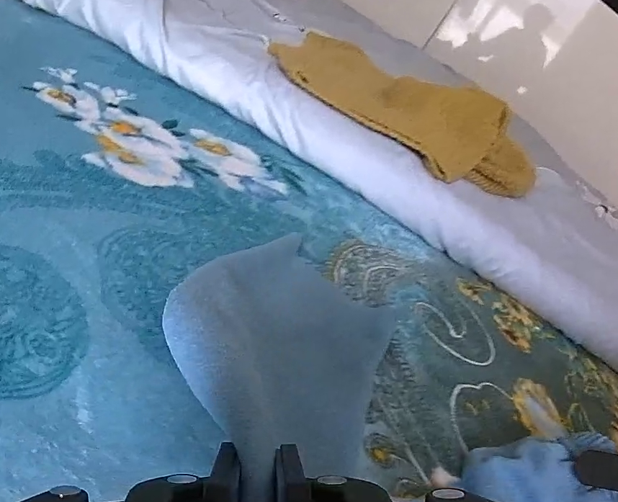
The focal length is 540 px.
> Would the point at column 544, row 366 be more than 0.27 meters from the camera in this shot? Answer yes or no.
Yes
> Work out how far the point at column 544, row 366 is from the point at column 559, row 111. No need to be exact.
146 centimeters
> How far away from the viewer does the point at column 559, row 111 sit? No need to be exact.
162 centimeters
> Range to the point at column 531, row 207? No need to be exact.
63 centimeters
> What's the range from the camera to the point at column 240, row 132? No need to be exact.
48 centimeters
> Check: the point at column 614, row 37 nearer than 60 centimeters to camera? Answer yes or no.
No
